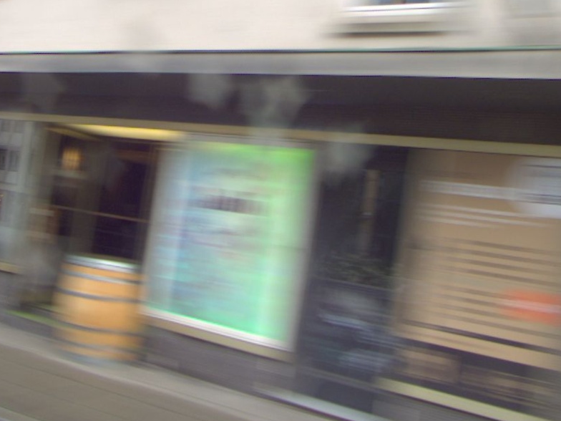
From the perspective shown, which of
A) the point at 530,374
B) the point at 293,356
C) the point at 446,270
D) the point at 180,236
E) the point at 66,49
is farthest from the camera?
the point at 66,49

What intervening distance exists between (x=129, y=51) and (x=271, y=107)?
75.9 inches

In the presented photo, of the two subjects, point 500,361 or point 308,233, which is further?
point 308,233

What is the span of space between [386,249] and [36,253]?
4.08m

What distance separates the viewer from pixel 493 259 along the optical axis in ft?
17.8

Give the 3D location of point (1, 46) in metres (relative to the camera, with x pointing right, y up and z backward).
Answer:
(-3.43, 1.93, -8.42)

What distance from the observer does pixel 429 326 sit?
5522 mm

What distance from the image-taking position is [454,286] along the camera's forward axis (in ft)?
18.1

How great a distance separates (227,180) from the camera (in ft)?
21.5

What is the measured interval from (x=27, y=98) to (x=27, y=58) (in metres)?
1.23

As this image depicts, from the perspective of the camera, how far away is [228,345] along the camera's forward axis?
6342mm

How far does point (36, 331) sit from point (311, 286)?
313 cm

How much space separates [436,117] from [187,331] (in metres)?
2.90

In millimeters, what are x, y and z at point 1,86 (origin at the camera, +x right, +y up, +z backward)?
(-3226, 1382, -7908)

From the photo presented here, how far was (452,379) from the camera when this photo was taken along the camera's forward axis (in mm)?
5405

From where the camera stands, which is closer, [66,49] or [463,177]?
[463,177]

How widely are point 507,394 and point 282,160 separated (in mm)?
2574

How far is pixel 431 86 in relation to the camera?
5208mm

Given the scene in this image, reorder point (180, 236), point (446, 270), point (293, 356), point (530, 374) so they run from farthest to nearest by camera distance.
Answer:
point (180, 236) > point (293, 356) > point (446, 270) > point (530, 374)

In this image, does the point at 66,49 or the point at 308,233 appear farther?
the point at 66,49

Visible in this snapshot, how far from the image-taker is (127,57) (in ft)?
20.5

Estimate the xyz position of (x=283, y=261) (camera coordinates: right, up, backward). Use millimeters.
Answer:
(12, -433, -6177)

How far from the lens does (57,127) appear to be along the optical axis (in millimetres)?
7939
